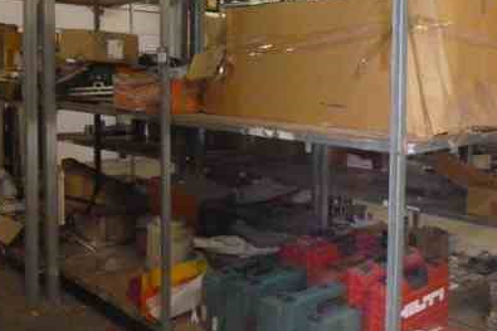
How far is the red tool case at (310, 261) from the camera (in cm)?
332.0
